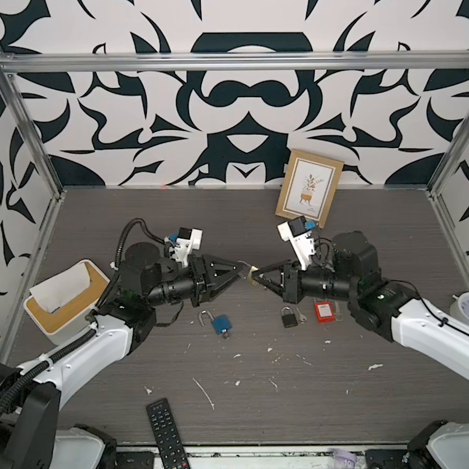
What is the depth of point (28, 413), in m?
0.425
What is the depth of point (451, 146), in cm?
116.0
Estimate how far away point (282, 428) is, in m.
0.810
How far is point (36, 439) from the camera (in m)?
0.427
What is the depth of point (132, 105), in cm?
106.6
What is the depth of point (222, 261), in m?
0.744
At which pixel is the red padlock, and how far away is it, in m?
(324, 311), 0.961 m
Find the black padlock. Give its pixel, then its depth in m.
(289, 318), 0.963 m
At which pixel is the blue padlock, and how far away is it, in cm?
(222, 324), 95.2 cm
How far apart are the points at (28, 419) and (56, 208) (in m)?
0.915
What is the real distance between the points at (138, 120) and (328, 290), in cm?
71.5
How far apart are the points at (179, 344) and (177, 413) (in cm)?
14.9
